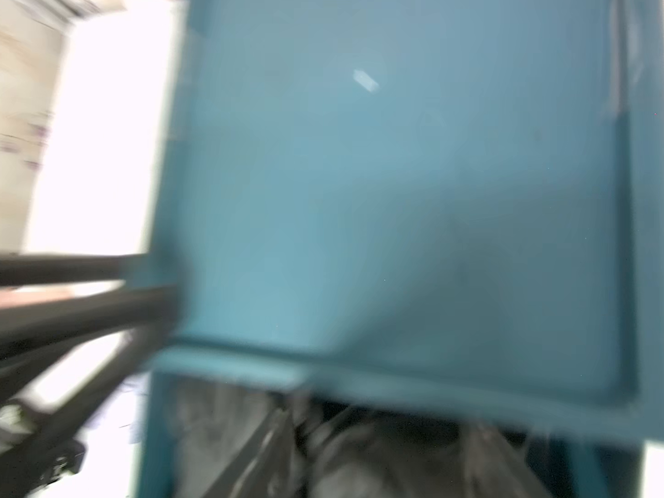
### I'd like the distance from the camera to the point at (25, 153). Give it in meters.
0.557 meters

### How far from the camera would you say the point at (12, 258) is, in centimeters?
11.5 centimeters

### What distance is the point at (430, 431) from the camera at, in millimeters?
91 millimeters

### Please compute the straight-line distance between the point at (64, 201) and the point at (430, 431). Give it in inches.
23.3 inches

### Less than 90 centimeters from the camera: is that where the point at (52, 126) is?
yes

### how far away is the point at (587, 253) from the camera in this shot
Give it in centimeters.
7.7 centimeters

